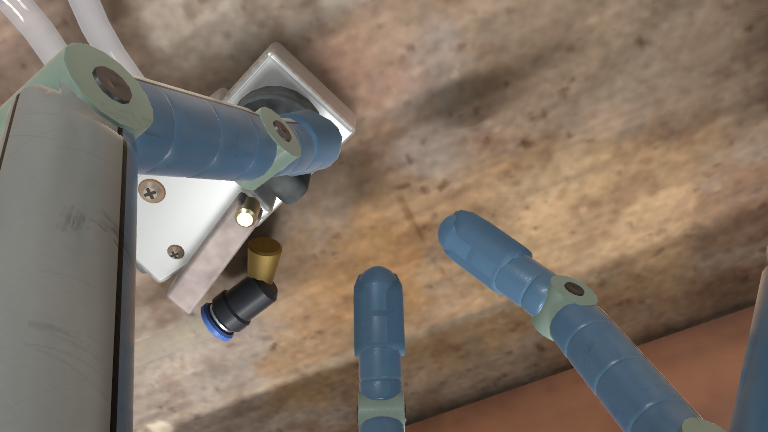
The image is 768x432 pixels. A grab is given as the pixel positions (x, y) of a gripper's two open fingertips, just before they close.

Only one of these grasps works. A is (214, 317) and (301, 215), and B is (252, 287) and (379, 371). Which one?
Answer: A

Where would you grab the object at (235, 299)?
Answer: [[209, 241], [303, 296]]

